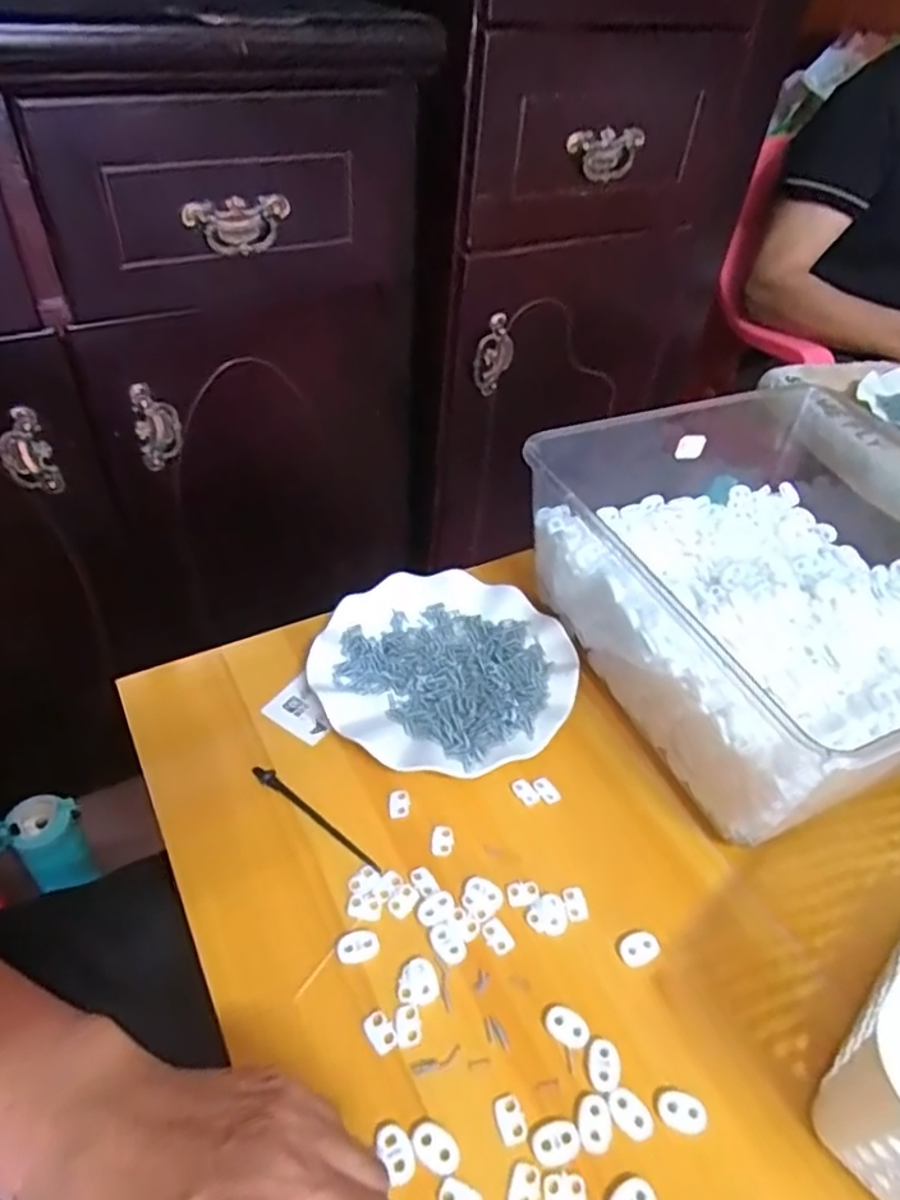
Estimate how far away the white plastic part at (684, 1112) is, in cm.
35.3
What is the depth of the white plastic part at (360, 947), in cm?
39.8
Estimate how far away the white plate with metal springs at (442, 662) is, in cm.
53.3
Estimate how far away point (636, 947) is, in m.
0.407
